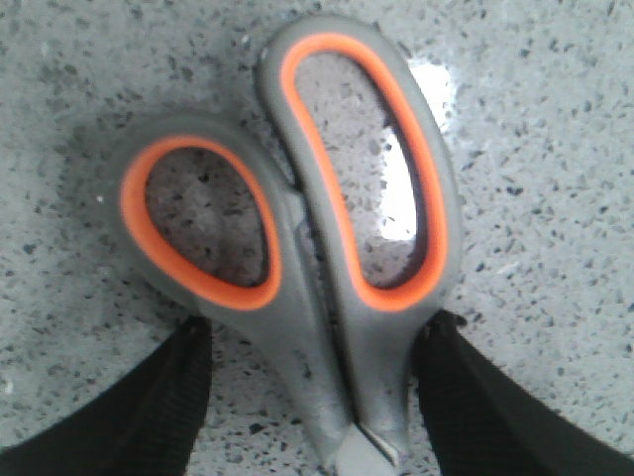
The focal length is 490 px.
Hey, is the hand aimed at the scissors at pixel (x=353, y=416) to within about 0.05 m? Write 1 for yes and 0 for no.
1
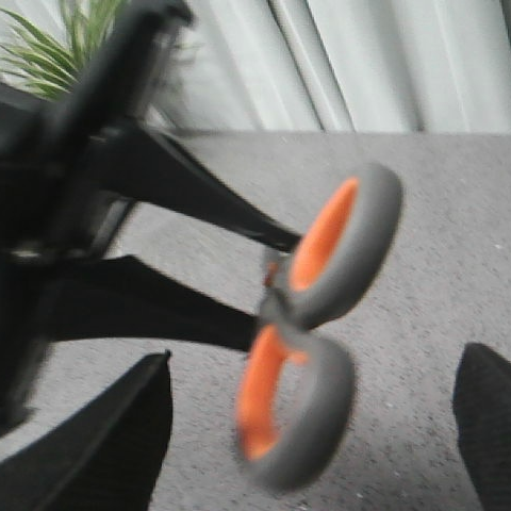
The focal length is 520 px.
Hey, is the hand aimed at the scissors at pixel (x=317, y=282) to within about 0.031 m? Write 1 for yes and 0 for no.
1
